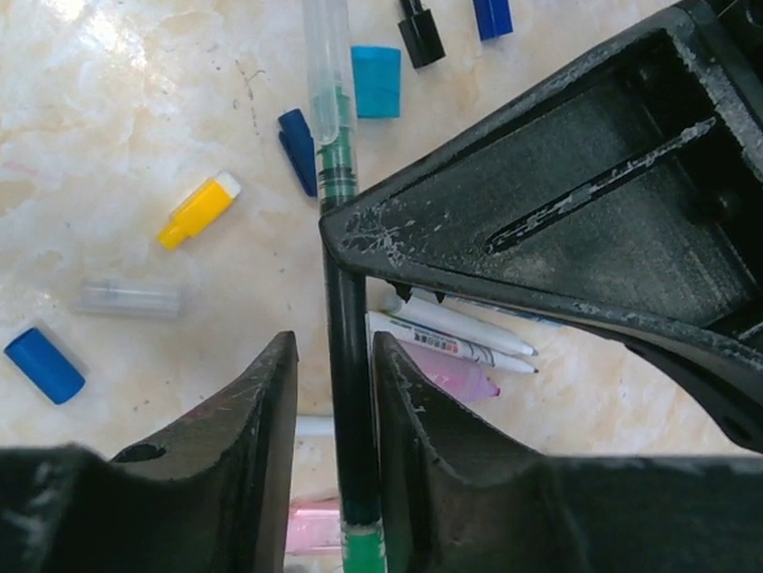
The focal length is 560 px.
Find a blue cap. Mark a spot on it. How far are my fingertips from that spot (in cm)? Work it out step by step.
Where the fingertips would meet: pixel (334, 343), depth ≈ 14.9 cm
Blue cap: pixel (44, 365), depth ≈ 22.3 cm
Ahead = object depth - fingertip depth = 22.3 - 14.9 = 7.4 cm
Right of the fingertips ≈ -11.9 cm
Down from the fingertips ≈ 1.9 cm
Distance = √(ahead² + right² + down²) = √(7.4² + (-11.9)² + 1.9²) = 14.1 cm
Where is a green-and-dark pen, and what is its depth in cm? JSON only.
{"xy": [349, 340], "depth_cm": 13.0}
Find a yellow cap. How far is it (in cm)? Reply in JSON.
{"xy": [199, 211], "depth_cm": 23.5}
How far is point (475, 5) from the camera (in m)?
0.28
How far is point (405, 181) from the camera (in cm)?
12.2
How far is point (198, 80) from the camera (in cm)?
23.5
